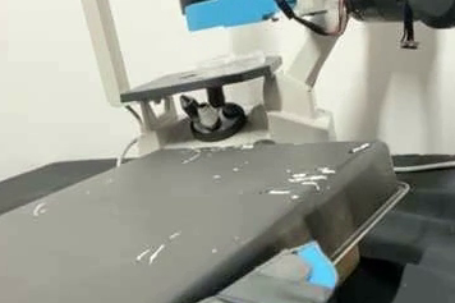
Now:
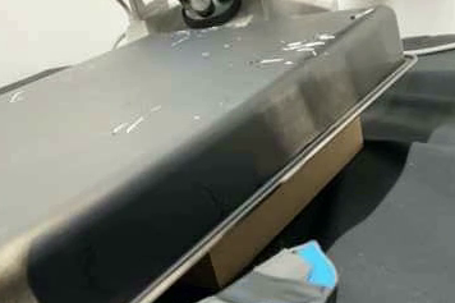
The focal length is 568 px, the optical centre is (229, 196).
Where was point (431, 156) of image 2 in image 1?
[423, 278]
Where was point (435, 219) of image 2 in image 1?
out of view
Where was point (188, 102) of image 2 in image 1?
[204, 231]
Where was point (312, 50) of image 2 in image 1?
[316, 184]
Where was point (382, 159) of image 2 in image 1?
[377, 278]
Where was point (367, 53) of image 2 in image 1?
[364, 185]
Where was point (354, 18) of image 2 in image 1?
[352, 152]
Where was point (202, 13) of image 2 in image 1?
[210, 128]
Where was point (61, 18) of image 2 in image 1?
[72, 116]
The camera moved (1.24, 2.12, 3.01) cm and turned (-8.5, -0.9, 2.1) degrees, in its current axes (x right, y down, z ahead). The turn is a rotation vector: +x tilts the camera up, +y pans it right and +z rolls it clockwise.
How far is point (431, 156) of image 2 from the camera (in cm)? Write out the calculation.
Match in image 1: (423, 278)
Lens distortion: small
Corrected for the turn = (423, 278) rotated by (8.5, 0.9, -2.1) degrees = (432, 186)
Disparity in y = 186 - 156 = 30 px
Pixels from centre = 186 - 196 = -10 px
Depth = (focal length × move down - pixels from centre × move ahead) / disparity = (568 × 2.12 - (-10) × 3.01) / 30 = (1204.16 - (-30.1)) / 30 = 1234.26 / 30 = 41.1 cm
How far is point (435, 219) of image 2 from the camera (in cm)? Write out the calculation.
Match in image 1: out of view, so can't triangulate
Depth ≈ 35.2 cm
